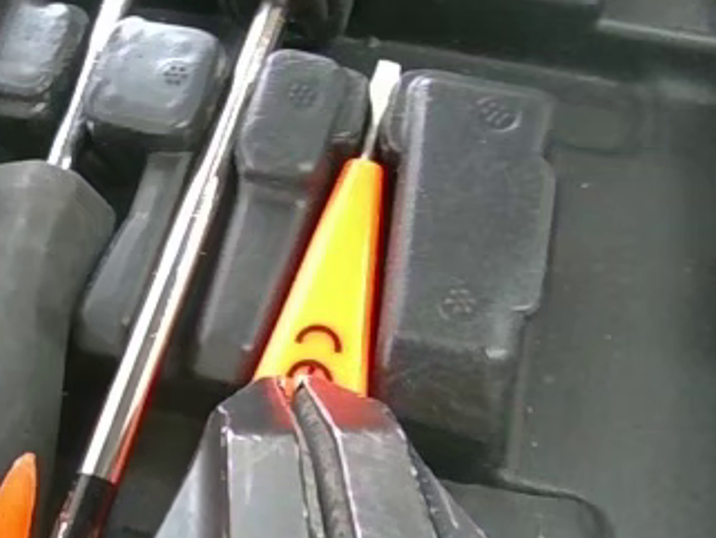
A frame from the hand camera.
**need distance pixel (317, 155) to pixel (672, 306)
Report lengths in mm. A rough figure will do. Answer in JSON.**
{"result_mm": 57}

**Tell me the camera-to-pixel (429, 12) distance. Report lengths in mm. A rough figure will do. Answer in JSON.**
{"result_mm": 148}

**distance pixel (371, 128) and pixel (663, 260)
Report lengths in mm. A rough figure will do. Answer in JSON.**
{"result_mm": 49}

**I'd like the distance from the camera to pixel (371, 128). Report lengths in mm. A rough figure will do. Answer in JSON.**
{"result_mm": 129}

